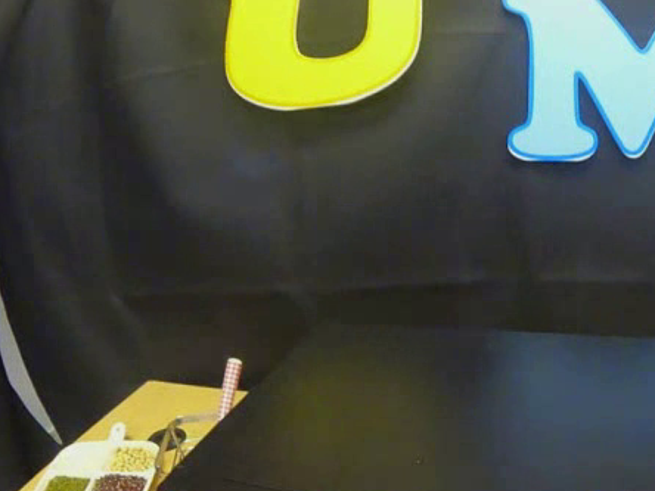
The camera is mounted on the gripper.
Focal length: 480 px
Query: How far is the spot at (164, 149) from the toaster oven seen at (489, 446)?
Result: About 656 millimetres
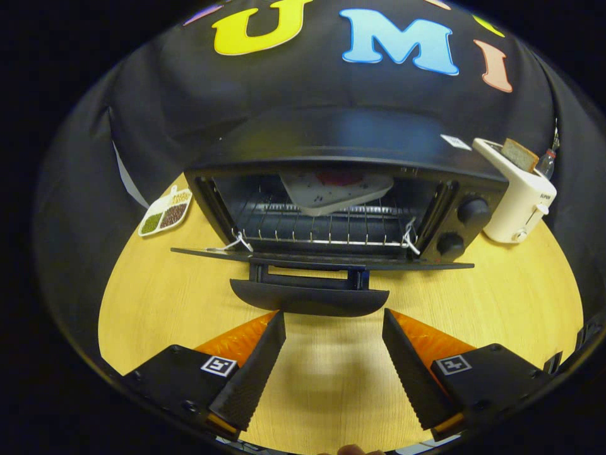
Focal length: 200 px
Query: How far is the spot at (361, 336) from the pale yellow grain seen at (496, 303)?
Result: About 197 millimetres
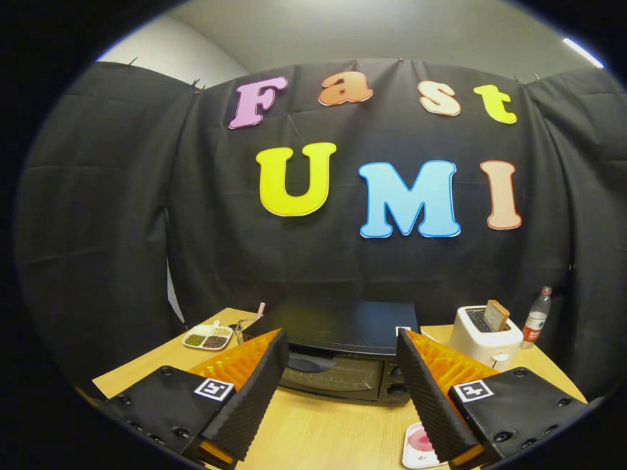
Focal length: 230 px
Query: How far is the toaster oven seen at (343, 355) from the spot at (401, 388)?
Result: About 134 millimetres
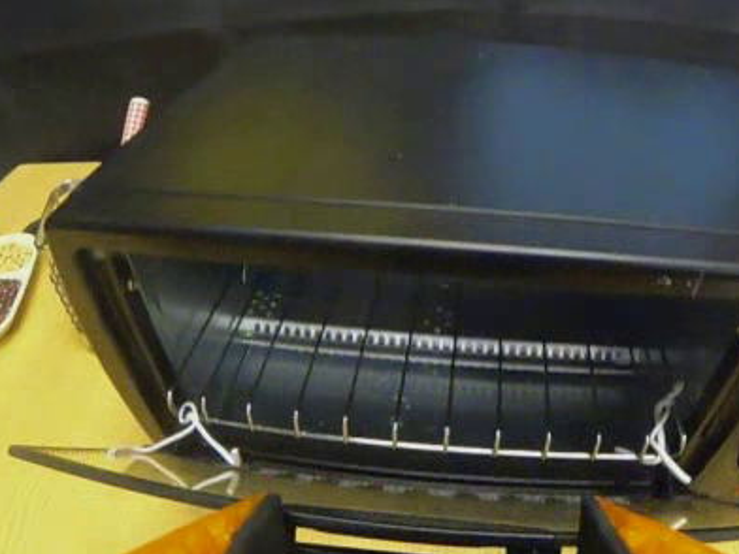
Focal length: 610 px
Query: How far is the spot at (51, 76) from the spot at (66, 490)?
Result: About 572 millimetres
